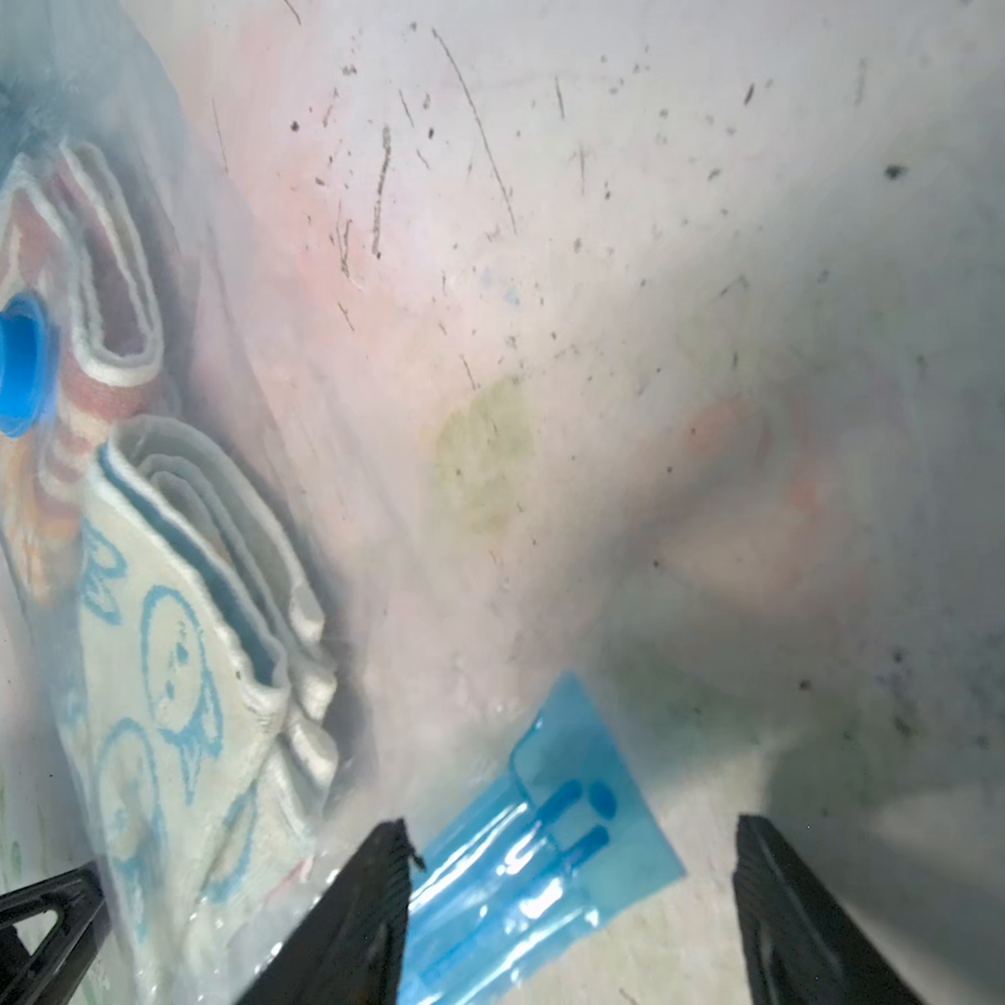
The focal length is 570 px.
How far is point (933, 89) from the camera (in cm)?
7.8
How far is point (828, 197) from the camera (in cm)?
8.7
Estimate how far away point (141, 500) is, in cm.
17.4
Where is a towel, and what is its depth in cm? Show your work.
Location: (199, 744)
Opposite edges: (119, 425), (259, 904)
Apparent span = √((259 − 119)² + (904 − 425)²) = 499 px
Physical span ≈ 14.7 cm
Distance = focal length × physical span / apparent span = 570 × 14.7 / 499 = 16.8 cm
